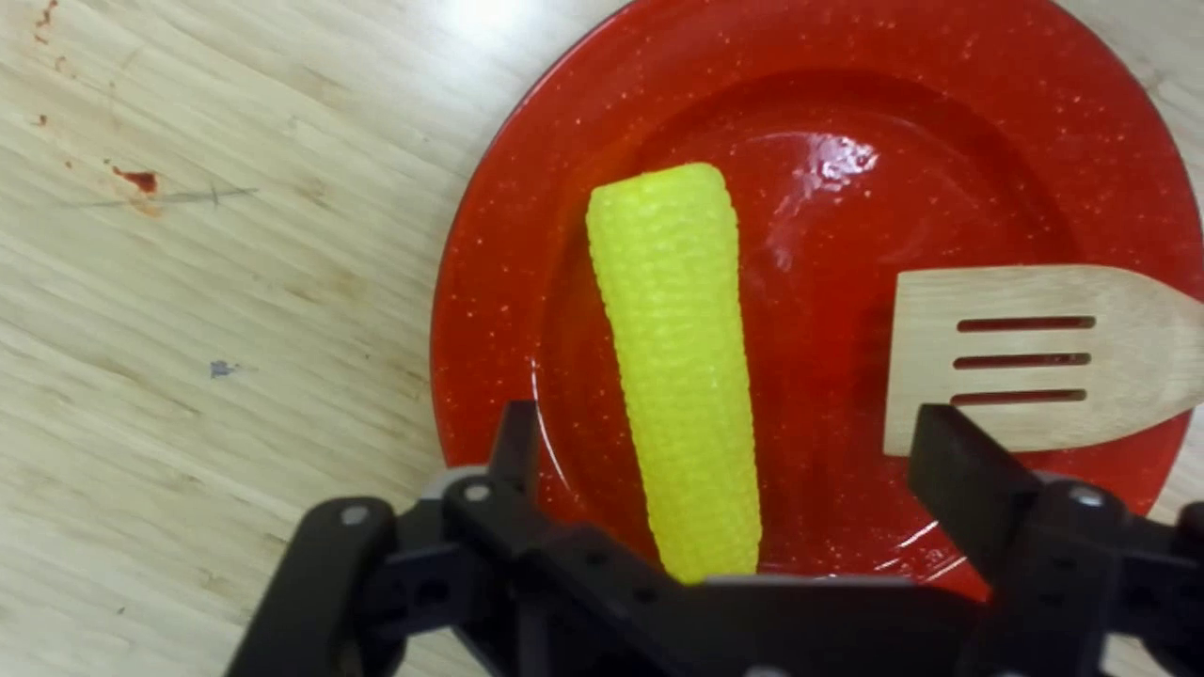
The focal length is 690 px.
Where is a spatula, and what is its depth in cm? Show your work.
Pixel: (1116, 363)
Edge pixels: (1040, 265), (1045, 450)
Apparent size = √((1045 - 1040)² + (450 - 265)²) = 185 px
Actual size ≈ 6.0 cm
Depth = focal length × actual size / apparent size = 690 × 6.0 / 185 = 22.4 cm
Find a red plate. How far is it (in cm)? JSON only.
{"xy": [819, 324], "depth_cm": 24.1}
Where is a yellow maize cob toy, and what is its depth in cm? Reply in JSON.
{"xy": [680, 368], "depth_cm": 20.3}
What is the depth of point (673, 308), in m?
0.199
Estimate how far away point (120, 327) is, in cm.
23.9
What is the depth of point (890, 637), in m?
0.087
